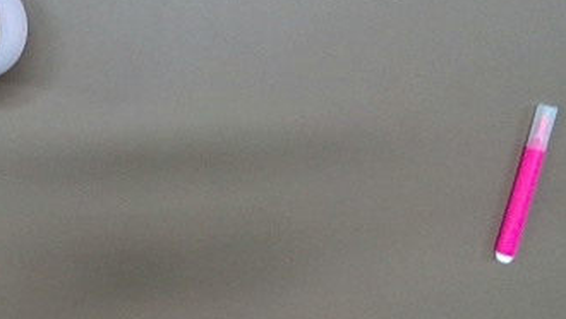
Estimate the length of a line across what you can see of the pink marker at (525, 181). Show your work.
Real size: about 13.1 cm
Opposite edges: (502, 263), (548, 106)
Size in pixels = sqrt((548 - 502)^2 + (263 - 106)^2) = 164 px
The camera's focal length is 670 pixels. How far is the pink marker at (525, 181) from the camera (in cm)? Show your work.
Distance from the camera = focal length * real size / size in pixels = 670 * 13.1 / 164 = 53.5 cm
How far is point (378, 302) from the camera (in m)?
0.560
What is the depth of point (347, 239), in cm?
54.5
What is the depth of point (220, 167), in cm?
52.5
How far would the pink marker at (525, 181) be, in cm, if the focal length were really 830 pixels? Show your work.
Distance from the camera = focal length * real size / size in pixels = 830 * 13.1 / 164 = 66.3 cm
